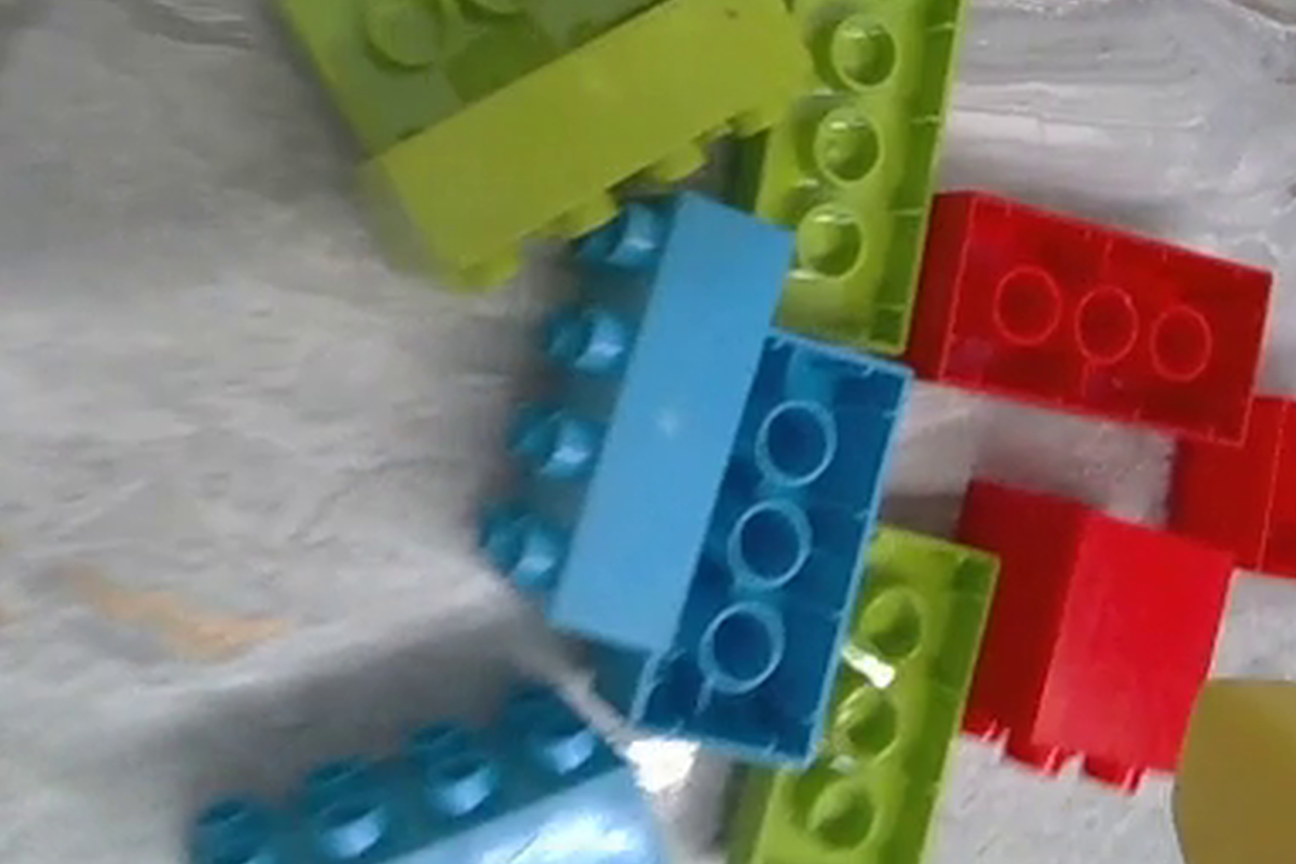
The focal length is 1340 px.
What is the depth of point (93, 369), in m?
0.20
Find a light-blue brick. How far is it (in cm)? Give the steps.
Position in the image: (746, 668)
Endpoints: (697, 741), (809, 341)
Apparent span = sqrt((809 - 697)**2 + (741 - 341)**2) = 415 px
Real span ~ 6.3 cm
Depth = focal length * real span / apparent span = 1340 * 6.3 / 415 = 20.3 cm
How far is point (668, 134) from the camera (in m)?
0.19
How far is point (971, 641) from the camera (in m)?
0.22
